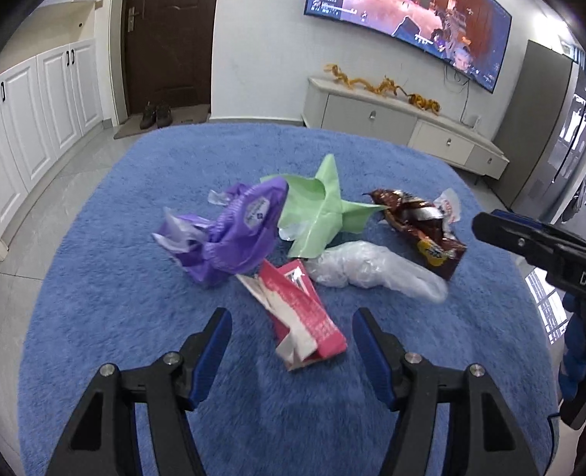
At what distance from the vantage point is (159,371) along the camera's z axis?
61 mm

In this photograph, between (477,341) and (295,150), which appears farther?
(295,150)

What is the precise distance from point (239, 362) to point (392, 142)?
1486 millimetres

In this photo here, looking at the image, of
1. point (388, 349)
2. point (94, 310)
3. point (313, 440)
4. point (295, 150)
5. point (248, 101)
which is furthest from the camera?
point (248, 101)

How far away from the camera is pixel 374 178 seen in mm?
296

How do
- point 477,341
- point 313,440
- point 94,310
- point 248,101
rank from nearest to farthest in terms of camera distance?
point 313,440 → point 94,310 → point 477,341 → point 248,101

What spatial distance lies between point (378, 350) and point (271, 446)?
9.1 cm

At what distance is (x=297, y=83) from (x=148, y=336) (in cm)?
150.5

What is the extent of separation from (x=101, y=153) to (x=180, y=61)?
0.99 metres

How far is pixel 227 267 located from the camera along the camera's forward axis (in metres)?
0.14

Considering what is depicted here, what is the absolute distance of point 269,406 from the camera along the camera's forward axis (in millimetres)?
114

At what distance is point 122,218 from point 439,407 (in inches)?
12.88

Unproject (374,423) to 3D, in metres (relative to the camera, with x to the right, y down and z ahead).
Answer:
(0.053, 0.117, 0.109)

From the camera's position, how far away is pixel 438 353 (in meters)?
0.14

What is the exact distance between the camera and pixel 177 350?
0.419ft

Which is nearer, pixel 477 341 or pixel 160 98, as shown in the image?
pixel 477 341

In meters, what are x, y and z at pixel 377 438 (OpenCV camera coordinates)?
(0.054, 0.126, 0.101)

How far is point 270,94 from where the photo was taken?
50.21 inches

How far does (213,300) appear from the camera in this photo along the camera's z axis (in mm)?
157

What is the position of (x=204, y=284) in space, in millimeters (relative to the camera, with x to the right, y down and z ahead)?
(-60, 31, 149)

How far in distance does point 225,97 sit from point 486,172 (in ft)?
6.93

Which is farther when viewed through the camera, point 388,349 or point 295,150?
point 295,150

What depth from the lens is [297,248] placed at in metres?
0.17
